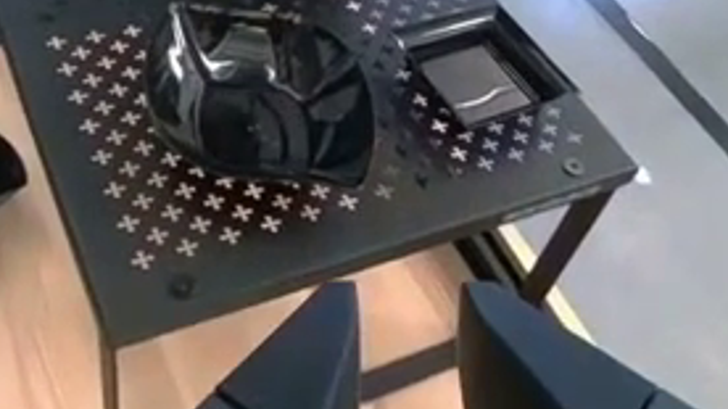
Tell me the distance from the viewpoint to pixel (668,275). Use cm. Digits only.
168.4
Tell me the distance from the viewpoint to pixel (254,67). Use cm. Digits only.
31.8
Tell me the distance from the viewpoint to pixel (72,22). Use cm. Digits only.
34.6
